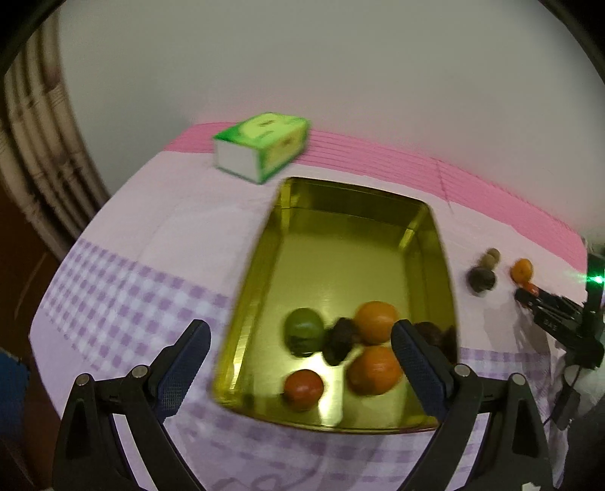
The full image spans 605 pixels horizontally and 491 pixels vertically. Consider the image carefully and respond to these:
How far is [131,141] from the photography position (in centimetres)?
55.3

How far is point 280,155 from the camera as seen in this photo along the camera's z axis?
0.322m

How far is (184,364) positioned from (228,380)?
9.4 centimetres

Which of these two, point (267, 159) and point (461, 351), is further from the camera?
point (267, 159)

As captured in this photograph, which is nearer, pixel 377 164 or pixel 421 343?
pixel 421 343

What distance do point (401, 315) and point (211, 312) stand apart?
0.603 feet

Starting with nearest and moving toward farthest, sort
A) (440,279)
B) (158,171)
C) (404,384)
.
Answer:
(404,384), (440,279), (158,171)

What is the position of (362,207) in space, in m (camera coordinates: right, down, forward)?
(0.074, -0.059, 0.273)

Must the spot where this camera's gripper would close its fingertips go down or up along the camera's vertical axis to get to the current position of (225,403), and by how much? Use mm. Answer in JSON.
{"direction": "down", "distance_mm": 63}

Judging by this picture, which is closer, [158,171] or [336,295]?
[336,295]

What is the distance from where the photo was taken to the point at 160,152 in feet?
1.292

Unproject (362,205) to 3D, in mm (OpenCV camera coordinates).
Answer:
(73, -61, 270)

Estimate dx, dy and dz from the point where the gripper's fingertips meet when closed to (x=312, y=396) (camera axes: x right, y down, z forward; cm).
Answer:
(0.8, 6.5, 1.4)

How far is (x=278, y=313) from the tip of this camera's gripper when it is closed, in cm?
8.4

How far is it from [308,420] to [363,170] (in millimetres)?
355

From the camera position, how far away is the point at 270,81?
14.79 inches

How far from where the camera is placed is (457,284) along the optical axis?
0.770ft

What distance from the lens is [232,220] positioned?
0.910 feet

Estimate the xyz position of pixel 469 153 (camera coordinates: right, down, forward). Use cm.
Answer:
(36.0, -22.0, 36.9)

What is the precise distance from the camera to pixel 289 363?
18.3cm

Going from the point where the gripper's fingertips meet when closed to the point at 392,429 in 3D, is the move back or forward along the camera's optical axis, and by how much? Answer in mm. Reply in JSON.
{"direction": "back", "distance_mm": 20}

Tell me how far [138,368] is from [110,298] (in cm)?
21.3

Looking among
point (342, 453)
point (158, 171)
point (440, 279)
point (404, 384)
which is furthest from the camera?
point (158, 171)

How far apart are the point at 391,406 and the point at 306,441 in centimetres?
7.7

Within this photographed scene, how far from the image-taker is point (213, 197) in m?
0.303

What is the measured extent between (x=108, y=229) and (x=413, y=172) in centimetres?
52.0

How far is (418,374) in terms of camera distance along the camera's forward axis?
7.5 cm
